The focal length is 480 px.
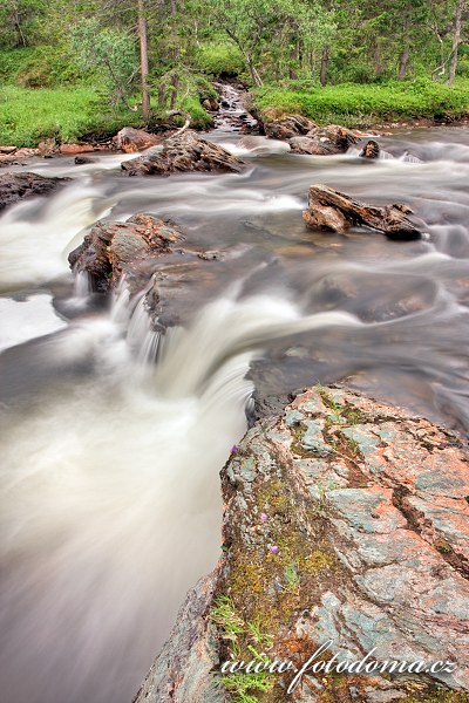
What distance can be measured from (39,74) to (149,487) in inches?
1342

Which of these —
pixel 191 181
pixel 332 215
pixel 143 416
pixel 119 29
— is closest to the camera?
pixel 143 416

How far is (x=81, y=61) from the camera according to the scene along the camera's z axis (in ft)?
65.9

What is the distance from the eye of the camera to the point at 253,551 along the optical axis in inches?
112

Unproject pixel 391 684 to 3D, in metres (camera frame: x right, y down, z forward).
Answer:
(0.65, 1.39, 2.01)

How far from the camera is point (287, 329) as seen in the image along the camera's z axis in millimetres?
6301

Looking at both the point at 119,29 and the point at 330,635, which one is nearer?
the point at 330,635

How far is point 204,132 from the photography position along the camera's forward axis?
71.6 ft

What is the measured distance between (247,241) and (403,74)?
2729 cm

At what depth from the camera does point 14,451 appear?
16.9ft

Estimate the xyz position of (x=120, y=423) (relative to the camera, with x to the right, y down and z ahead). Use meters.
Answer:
(-1.33, 0.84, 5.64)

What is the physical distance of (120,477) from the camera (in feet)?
16.0

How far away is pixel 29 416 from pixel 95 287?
3364 mm

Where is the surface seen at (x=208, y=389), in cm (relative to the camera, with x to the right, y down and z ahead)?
(-31, 45, 576)

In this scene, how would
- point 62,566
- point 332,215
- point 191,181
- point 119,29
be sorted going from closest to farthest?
point 62,566
point 332,215
point 191,181
point 119,29

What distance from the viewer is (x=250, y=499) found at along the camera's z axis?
3.24 m

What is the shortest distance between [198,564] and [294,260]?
5411mm

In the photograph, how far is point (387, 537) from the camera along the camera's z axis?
2.74m

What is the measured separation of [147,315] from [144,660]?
4354 millimetres

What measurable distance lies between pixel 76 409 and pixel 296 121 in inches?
719

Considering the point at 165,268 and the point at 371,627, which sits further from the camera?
the point at 165,268

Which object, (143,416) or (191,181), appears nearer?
(143,416)

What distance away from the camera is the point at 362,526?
2.81 meters
